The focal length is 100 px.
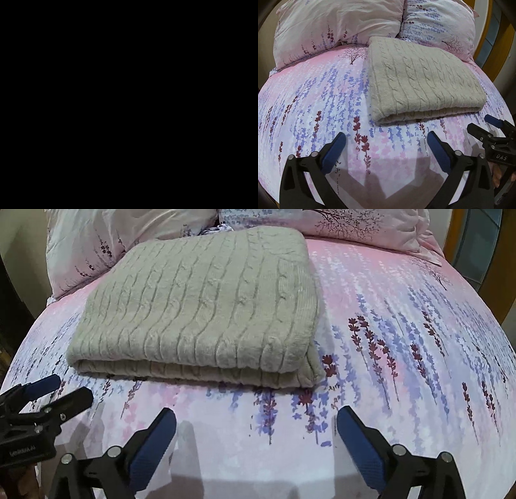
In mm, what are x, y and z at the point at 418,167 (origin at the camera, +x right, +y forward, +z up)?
(36, 94, -72)

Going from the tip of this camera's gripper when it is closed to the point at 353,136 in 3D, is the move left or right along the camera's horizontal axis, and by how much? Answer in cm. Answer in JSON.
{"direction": "left", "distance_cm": 4.0}

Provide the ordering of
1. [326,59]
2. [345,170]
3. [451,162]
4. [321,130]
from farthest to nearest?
1. [326,59]
2. [321,130]
3. [345,170]
4. [451,162]

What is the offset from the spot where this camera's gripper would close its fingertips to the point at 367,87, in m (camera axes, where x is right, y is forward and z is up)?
(-0.032, 0.031, 0.064)

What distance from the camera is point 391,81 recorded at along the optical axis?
0.399 ft

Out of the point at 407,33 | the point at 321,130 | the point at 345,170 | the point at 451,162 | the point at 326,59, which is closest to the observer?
the point at 451,162

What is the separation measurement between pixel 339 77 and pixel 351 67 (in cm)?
3.9

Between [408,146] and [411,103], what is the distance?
52 mm

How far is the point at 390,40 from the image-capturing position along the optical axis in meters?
0.171

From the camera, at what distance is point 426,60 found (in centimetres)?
14.3

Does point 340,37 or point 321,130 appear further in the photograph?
point 340,37

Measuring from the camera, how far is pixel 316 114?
0.125 m

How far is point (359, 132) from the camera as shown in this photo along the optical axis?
0.114m

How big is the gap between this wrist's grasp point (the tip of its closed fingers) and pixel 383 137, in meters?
0.017

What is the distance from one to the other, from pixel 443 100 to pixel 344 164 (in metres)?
0.143

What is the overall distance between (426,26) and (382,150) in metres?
0.392

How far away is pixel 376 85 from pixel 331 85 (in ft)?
0.332

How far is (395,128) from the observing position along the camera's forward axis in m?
0.124

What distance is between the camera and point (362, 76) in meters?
0.177

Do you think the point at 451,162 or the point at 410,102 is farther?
the point at 410,102

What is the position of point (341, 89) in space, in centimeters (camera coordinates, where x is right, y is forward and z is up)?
(-7.6, 15.7, 2.6)

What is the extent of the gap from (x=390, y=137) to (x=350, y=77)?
134mm

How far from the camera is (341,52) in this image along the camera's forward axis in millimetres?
244

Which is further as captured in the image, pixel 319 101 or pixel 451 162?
pixel 319 101

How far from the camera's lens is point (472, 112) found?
155mm

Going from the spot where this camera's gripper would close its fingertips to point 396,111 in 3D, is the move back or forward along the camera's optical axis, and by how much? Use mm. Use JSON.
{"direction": "back", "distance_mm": 25}

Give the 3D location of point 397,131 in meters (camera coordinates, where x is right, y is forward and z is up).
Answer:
(0.014, 0.122, -0.034)
